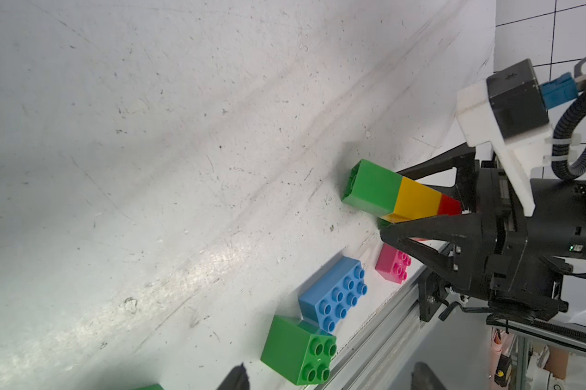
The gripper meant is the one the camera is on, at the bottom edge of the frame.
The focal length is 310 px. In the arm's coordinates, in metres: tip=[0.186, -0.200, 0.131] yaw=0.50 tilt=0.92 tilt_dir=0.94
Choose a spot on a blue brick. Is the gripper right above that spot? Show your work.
Blue brick: at (333, 295)
Spot straight below the gripper: (317, 377)
Offset right in the image: about 0.129 m
Offset up in the image: about -0.040 m (measured in the arm's xy plane; from this camera angle, the point appears above the landing spot)
Image right, in the arm's axes = (cos(yaw), sin(yaw)) = (cos(0.50), sin(0.50)) = (0.878, 0.479)
Image up, in the arm's axes = (-sin(yaw), cos(yaw)) = (-0.479, 0.878)
Move = offset right * image right + offset up * image up = 0.129 * (0.878, 0.479) + (-0.040) * (-0.479, 0.878) = (0.132, 0.027) m
Target = tip + move = (0.186, -0.200) + (0.132, 0.027) = (0.318, -0.173) m
Distance to move = sqrt(0.132^2 + 0.027^2) = 0.135 m
Lined up (within 0.02 m)? 0.135 >= 0.02, so no
